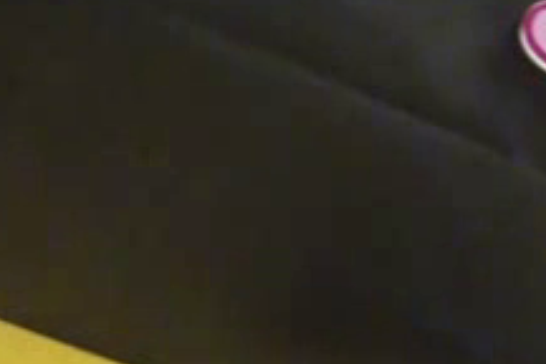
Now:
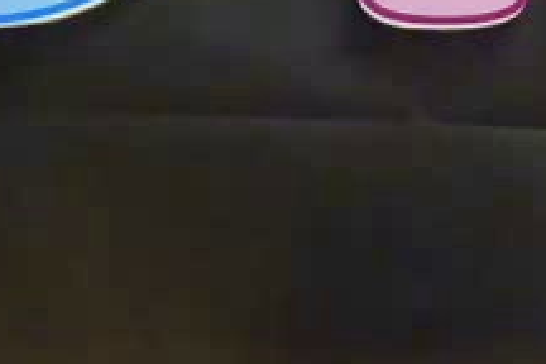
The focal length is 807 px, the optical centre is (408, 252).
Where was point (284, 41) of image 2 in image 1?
[430, 37]
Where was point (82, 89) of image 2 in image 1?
[214, 6]
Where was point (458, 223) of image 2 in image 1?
[507, 263]
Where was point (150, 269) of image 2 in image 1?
[198, 206]
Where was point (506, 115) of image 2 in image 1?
out of view
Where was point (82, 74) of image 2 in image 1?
out of view
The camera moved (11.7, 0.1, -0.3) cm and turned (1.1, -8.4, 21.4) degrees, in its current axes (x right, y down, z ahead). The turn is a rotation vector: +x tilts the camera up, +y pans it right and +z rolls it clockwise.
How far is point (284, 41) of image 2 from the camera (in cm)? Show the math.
Same point in image 1: (430, 37)
Lens distortion: too large to triangulate
Estimated depth ≈ 52.6 cm
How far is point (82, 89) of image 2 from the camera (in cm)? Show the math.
Same point in image 1: (214, 6)
Lens distortion: too large to triangulate
Estimated depth ≈ 51.9 cm
